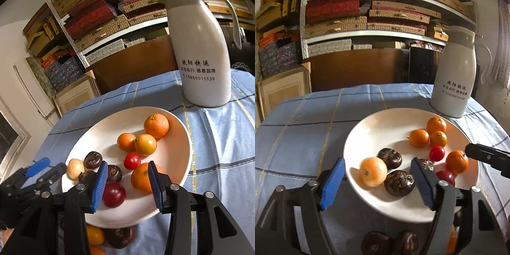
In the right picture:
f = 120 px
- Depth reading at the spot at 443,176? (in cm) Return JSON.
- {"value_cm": 14.3}
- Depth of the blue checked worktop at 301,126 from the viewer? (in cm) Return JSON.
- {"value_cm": 28.5}
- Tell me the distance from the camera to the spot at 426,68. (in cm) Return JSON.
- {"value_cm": 98.1}
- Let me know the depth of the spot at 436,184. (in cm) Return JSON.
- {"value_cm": 7.5}
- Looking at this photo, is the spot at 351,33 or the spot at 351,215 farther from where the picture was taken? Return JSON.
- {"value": "spot at 351,33"}
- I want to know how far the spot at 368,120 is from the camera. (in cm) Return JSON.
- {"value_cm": 25.8}
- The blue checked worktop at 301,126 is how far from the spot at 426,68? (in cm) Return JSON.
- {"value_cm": 109.3}
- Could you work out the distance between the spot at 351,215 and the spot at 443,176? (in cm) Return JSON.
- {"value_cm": 14.2}
